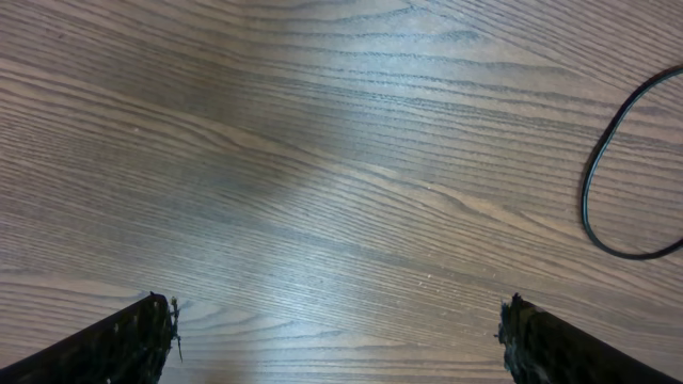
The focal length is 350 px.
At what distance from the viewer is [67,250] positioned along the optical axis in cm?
27.9

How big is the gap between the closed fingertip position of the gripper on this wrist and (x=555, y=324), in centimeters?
5.2

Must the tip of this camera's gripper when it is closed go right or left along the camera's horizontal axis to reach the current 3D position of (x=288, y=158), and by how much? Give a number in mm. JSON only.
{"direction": "left", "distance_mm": 42}

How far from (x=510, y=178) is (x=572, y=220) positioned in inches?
3.18

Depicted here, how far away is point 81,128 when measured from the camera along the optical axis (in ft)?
0.819

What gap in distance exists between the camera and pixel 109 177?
0.263m

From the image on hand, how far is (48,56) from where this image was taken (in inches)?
9.16

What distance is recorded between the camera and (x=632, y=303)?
36.2cm

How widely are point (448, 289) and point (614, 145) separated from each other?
19.3 centimetres

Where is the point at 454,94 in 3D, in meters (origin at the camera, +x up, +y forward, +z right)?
(0.077, 0.270, 0.087)

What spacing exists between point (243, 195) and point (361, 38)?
0.491 ft

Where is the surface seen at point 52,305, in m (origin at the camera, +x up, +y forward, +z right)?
(-0.097, 0.294, -0.249)

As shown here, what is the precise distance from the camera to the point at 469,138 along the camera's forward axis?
28.3 cm

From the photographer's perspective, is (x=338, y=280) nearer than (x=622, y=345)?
Yes

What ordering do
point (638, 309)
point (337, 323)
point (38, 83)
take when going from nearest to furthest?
point (38, 83)
point (337, 323)
point (638, 309)

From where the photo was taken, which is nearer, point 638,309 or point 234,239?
point 234,239

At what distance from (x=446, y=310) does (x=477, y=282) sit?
0.042 m

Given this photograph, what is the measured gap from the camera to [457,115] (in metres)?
0.276

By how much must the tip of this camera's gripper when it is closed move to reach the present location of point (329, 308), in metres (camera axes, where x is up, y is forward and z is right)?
(-0.075, 0.229, -0.012)

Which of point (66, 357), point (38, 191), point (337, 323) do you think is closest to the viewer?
point (66, 357)

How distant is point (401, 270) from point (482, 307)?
98mm

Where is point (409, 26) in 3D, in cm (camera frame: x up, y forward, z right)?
(12.1, 25.0, 4.8)

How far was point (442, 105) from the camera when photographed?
272 millimetres

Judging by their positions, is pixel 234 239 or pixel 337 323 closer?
pixel 234 239

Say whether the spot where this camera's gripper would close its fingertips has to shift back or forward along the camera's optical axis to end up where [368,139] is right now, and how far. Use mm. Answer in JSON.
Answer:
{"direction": "forward", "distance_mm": 179}

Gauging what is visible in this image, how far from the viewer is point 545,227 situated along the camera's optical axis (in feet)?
1.048

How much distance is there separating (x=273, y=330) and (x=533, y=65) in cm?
31.8
